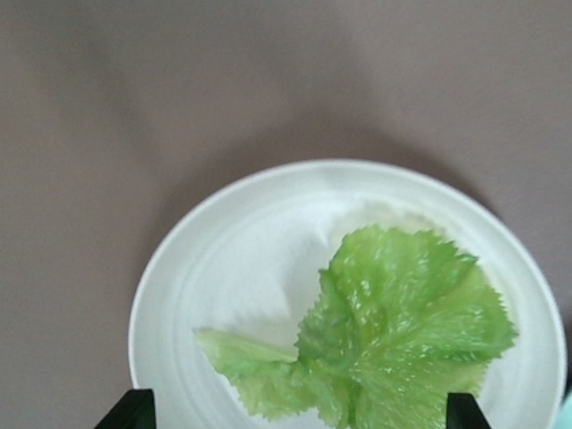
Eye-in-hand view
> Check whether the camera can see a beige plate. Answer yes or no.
yes
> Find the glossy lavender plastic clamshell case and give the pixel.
not in the image
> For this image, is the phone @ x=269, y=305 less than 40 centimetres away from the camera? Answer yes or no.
phone not found
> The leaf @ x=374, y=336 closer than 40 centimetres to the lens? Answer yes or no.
yes
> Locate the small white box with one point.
not in frame
